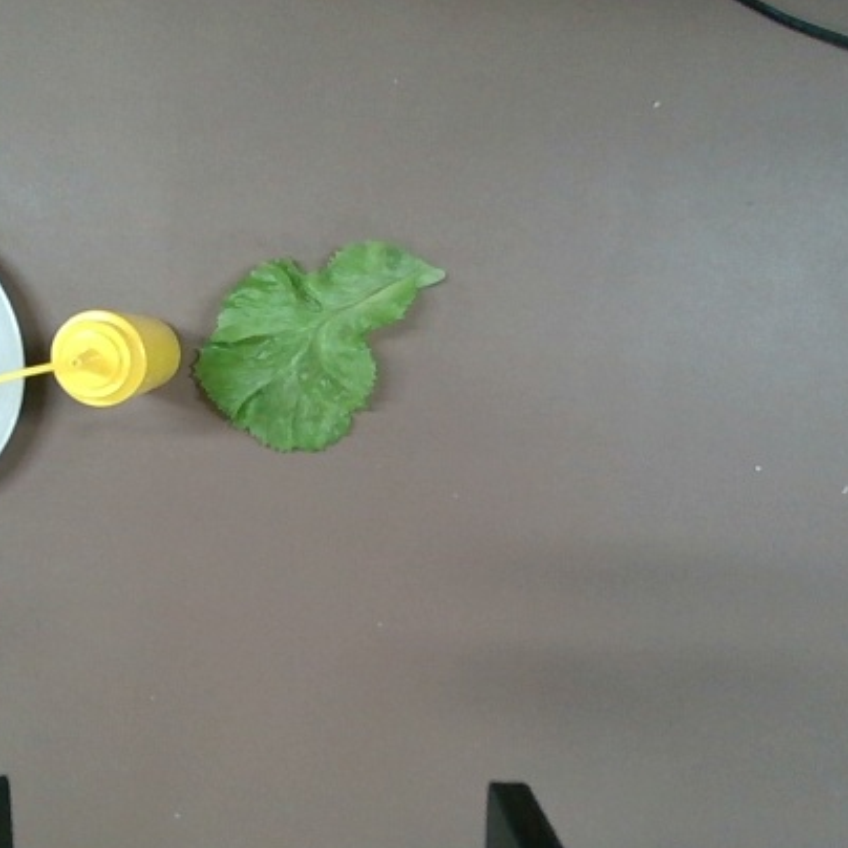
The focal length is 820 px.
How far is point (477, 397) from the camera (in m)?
0.550
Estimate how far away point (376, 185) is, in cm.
52.3
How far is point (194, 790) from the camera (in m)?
0.609
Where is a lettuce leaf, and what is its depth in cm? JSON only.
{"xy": [288, 370], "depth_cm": 53.3}
